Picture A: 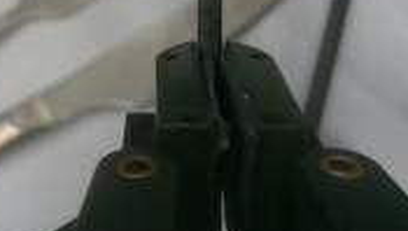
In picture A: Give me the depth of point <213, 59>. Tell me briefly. 107 mm, roughly.
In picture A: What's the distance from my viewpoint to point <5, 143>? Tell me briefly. Looks like 148 mm.
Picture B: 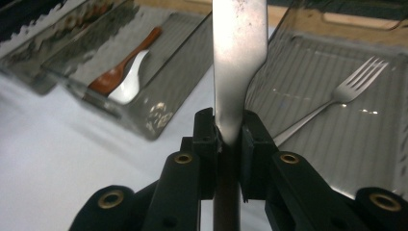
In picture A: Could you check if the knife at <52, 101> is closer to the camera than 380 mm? Yes
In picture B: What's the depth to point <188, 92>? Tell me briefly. Maybe 284 mm.
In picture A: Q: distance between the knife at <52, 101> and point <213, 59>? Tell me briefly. Straight line: 67 mm.
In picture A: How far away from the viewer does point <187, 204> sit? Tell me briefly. Maybe 81 mm.
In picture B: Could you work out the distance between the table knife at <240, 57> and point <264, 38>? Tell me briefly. 12 mm or so.
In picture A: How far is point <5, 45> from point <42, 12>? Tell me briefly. Roughly 16 mm.
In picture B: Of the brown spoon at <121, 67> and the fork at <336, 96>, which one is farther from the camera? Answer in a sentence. The brown spoon is further away.
